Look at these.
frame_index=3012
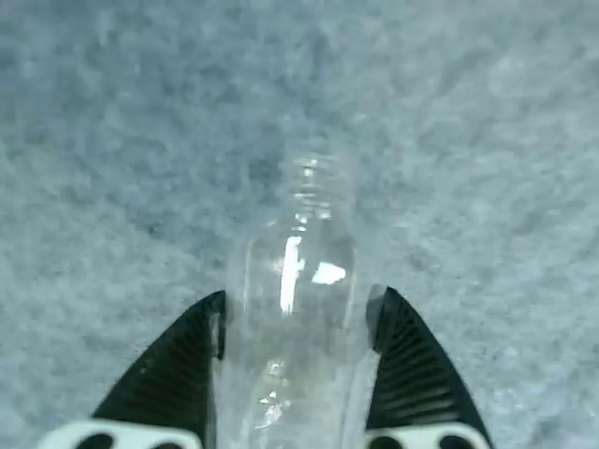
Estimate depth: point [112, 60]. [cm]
11 cm

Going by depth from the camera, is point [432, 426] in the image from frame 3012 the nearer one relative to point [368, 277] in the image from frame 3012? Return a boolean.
true

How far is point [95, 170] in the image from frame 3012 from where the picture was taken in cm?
12 cm

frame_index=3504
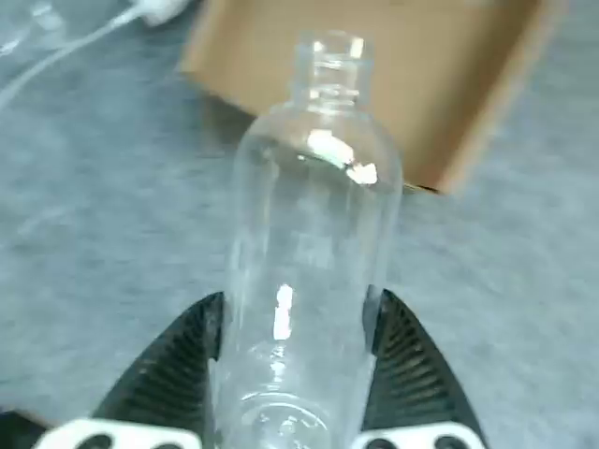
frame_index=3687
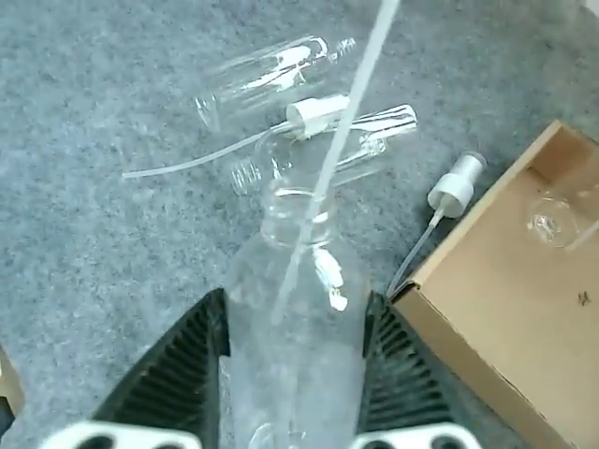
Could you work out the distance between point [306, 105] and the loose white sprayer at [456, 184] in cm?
10 cm

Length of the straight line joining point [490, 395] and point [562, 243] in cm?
12 cm

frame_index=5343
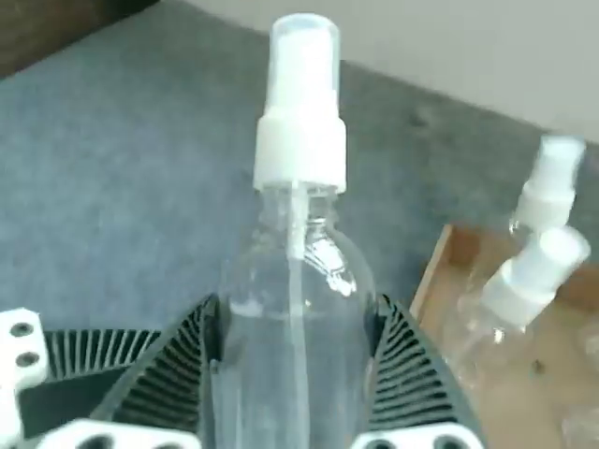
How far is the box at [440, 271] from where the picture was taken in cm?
31 cm

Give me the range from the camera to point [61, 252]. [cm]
36 cm

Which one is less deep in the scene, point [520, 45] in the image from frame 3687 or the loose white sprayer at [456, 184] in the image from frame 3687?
the loose white sprayer at [456, 184] in the image from frame 3687

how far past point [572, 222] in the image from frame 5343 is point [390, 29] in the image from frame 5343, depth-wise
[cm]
9 cm

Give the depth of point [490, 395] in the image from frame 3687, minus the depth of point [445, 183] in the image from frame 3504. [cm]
-3 cm

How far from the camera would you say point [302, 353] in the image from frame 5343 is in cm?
11 cm

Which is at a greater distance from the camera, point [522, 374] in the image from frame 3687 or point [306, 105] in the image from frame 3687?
point [306, 105] in the image from frame 3687

